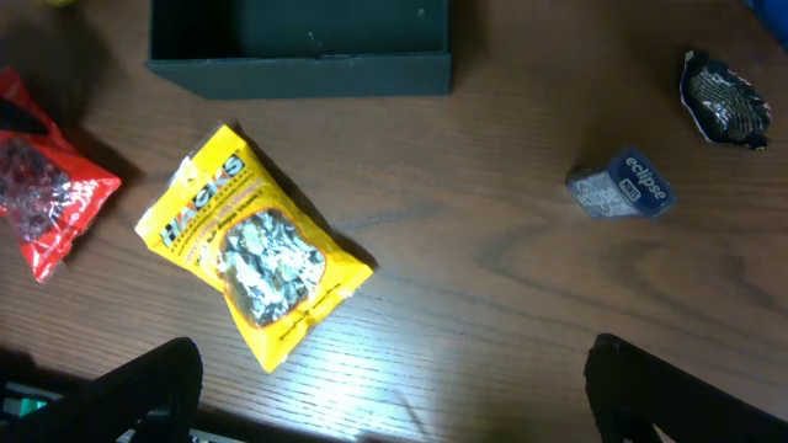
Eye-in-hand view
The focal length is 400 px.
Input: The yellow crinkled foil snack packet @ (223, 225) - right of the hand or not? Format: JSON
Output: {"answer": false}
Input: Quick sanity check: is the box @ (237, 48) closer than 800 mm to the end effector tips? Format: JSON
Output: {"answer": true}
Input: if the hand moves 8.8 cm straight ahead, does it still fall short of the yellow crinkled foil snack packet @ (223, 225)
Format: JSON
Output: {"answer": true}
